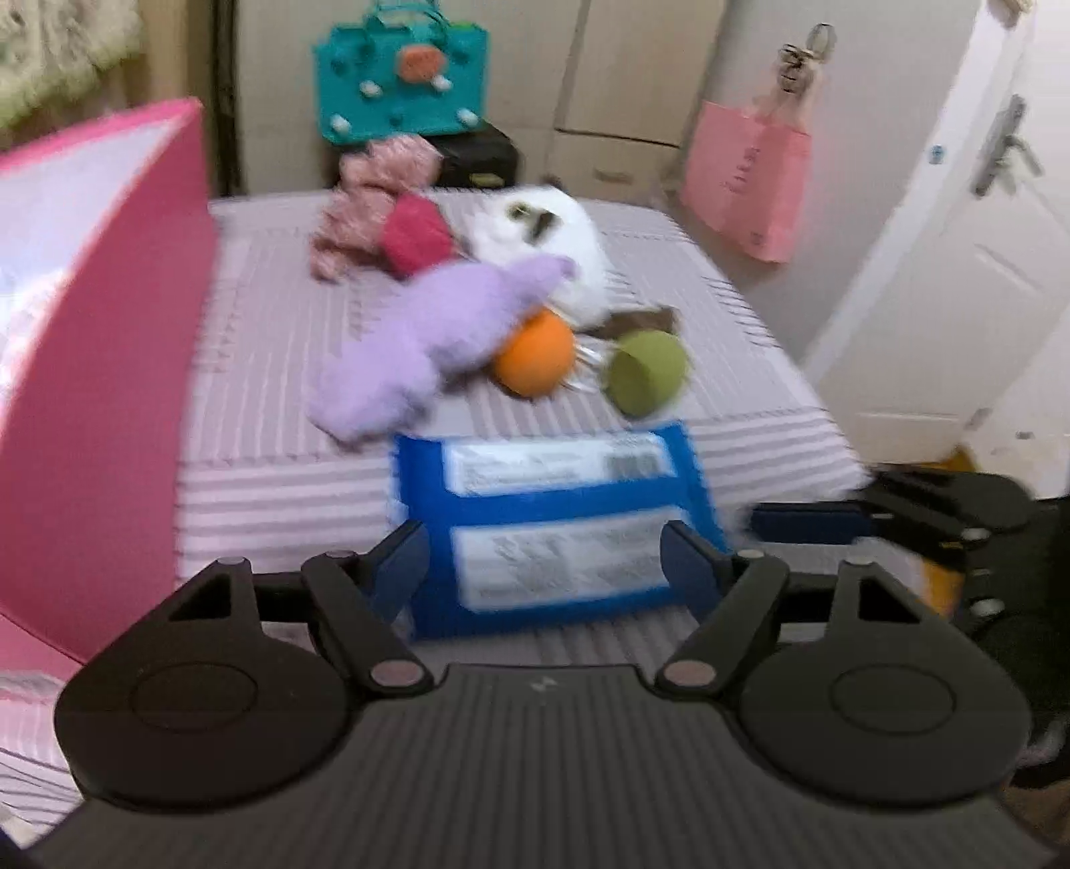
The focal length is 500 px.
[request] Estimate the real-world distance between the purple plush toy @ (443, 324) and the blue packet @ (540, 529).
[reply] 8.8 cm
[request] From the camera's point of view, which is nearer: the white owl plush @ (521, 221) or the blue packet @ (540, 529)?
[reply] the blue packet
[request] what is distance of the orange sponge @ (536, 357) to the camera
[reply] 22.3 cm
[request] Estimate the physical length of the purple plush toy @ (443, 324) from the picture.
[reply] 11.4 cm
